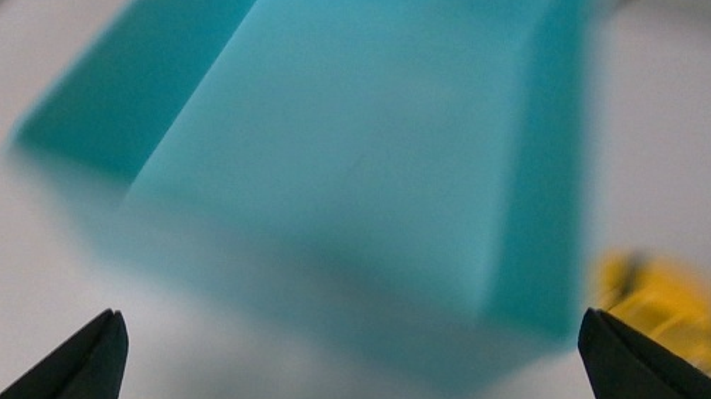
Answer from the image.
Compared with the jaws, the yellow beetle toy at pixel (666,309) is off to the right.
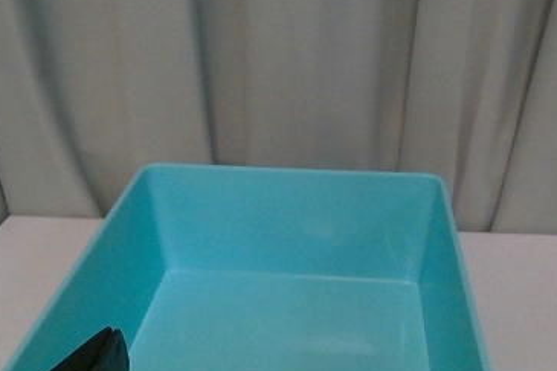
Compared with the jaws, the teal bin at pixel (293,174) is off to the left.
